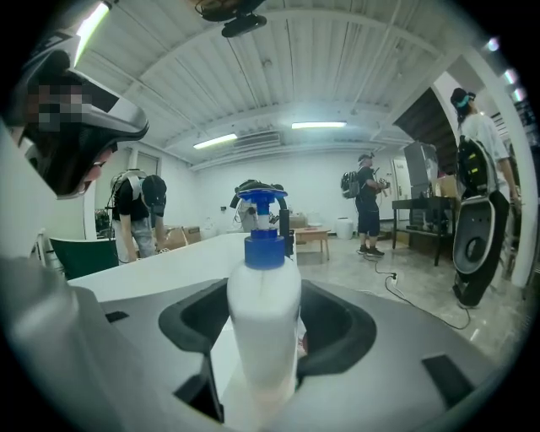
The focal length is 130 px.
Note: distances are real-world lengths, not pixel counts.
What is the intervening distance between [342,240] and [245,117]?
137.69 inches

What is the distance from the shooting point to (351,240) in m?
2.734

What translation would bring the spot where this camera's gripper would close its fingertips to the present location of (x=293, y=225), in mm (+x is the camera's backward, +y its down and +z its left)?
(-2843, 112, -620)

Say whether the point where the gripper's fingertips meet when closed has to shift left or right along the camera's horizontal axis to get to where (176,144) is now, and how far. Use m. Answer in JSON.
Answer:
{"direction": "left", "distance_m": 2.262}

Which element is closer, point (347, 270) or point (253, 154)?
point (347, 270)

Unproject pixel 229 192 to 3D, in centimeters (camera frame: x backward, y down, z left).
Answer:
(-390.6, -83.2, 119.4)

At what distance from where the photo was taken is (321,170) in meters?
3.343

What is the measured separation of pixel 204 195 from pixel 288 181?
9.331 feet

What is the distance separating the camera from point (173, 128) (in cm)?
214.5

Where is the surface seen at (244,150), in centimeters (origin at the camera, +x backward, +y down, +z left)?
(-328.9, -192.8, 65.0)

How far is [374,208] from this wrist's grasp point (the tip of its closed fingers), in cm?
214.2

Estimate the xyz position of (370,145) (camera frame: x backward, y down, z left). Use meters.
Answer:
(-2.659, -2.052, -2.895)

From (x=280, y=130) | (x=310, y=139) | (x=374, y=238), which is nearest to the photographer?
(x=374, y=238)

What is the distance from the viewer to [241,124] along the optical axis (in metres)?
2.515

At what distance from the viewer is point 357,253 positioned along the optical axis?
73.23 inches

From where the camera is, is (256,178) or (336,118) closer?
(336,118)

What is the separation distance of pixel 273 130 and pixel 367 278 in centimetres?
326.1

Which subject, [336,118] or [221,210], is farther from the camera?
[221,210]

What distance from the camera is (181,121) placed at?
202.0 centimetres

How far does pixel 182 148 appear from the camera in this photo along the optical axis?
2.949m

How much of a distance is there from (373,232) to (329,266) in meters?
0.868

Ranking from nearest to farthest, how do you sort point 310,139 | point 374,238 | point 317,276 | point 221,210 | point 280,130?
point 317,276
point 374,238
point 280,130
point 310,139
point 221,210

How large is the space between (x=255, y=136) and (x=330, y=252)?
3.139 meters

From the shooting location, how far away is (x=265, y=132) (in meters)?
2.724

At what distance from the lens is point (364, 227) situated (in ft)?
5.471

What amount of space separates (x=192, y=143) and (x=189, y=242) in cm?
266.2

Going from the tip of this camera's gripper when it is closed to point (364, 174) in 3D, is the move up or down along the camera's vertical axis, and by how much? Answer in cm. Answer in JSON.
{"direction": "up", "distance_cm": 70.8}
